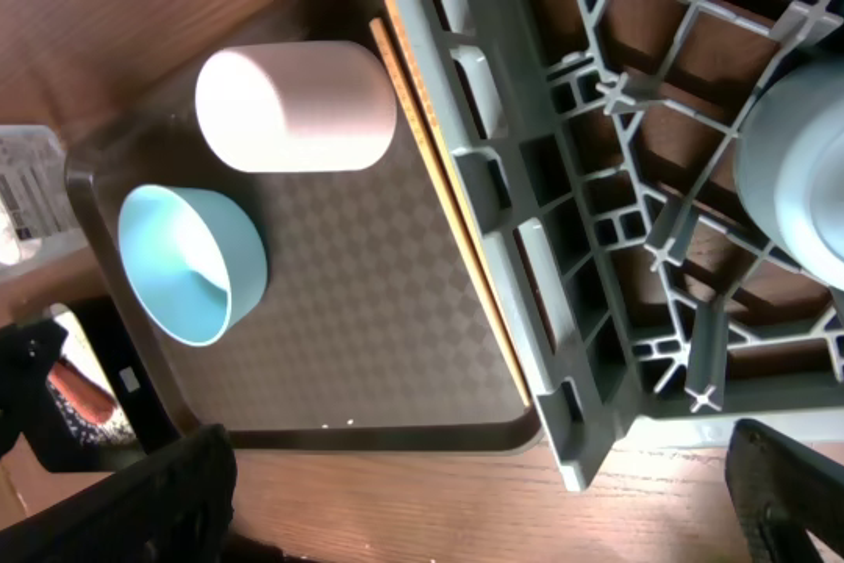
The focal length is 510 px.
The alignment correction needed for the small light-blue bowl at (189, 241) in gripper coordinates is 22.6 cm left and 6.9 cm down.
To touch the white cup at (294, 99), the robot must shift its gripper 8.2 cm left, 5.0 cm up and 17.6 cm forward.
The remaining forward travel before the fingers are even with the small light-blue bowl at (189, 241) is 30.7 cm.
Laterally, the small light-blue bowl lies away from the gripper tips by 22.6 cm left.
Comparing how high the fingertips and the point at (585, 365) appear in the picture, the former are lower.
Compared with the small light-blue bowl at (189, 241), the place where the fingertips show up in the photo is lower.
